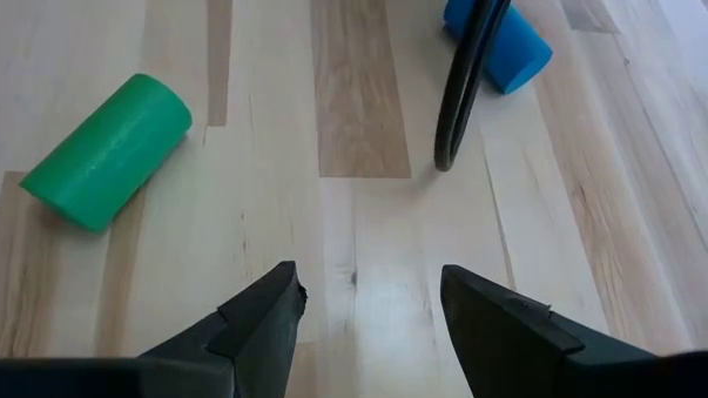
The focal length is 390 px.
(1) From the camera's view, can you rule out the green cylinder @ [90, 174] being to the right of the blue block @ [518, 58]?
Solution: yes
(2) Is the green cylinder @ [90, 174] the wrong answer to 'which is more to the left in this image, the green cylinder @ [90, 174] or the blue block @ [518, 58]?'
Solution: no
